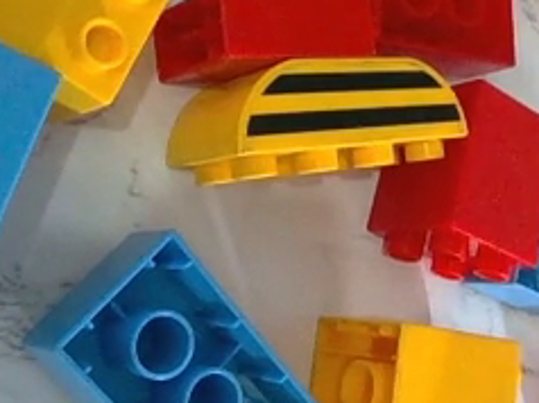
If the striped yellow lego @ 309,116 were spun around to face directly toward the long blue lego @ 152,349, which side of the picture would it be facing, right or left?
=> Left.
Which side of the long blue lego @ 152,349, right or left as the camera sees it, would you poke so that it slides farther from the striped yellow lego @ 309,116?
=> Right.
